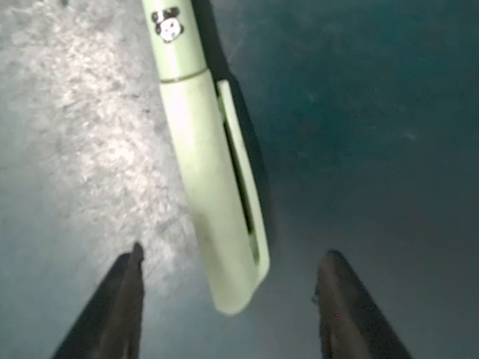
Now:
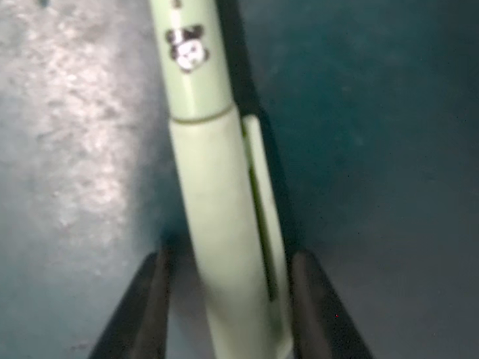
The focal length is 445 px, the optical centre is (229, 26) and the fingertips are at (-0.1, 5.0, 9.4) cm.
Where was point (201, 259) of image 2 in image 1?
[188, 188]
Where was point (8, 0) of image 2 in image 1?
[39, 3]
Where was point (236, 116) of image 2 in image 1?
[209, 77]
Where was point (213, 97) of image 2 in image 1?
[190, 61]
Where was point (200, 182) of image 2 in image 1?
[183, 128]
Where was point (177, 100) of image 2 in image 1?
[162, 65]
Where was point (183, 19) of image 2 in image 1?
[163, 3]
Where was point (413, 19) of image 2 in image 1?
out of view
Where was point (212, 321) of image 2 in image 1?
[199, 241]
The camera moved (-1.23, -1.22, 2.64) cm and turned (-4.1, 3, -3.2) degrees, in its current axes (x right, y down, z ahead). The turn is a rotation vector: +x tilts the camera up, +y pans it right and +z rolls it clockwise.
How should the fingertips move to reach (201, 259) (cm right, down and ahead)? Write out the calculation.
Same point in image 1: (188, 188)
Lens distortion: small
Without the rotation = (188, 188) rotated by (4.1, -3, 3.2) degrees = (158, 151)
Disparity in y = 151 − 259 = -108 px
Pixels from centre = 151 − 26 = 125 px
Depth = (focal length × move down − pixels from centre × move ahead) ÷ disparity = (445 × (-1.22) − 125 × 2.64) ÷ (-108) = (-542.9 − 330) ÷ (-108) = -872.9 ÷ (-108) = 8.1 cm
Right of the camera ≈ -0.5 cm
Down from the camera ≈ 4.0 cm
Offset = (right, down, depth) − fingertips = (-0.5, 4.0, 8.1) − (-0.1, 5.0, 9.4) = (-0.4, -1.0, -1.3) cm
Between the fingers? maybe
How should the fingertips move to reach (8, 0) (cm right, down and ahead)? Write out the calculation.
Same point in image 1: (39, 3)
Lens distortion: small
Without the rotation = (39, 3) rotated by (4.1, -3, 3.2) degrees = (12, -42)
Disparity in y = -42 − 0 = -42 px
Pixels from centre = -42 − 26 = -68 px
Depth = (focal length × move down − pixels from centre × move ahead) ÷ disparity = (445 × (-1.22) − (-68) × 2.64) ÷ (-42) = (-542.9 − (-179.52)) ÷ (-42) = -363.38 ÷ (-42) = 8.7 cm
Right of the camera = (x − centre x) × depth ÷ focal length = (8 − 229) × 8.7 ÷ 445 = -4.3 cm
Down from the camera = (y − centre y) × depth ÷ focal length = (0 − 26) × 8.7 ÷ 445 = -0.5 cm
Offset = (right, down, depth) − fingertips = (-4.3, -0.5, 8.7) − (-0.1, 5.0, 9.4) = (-4.2, -5.5, -0.7) cm
Between the fingers? no
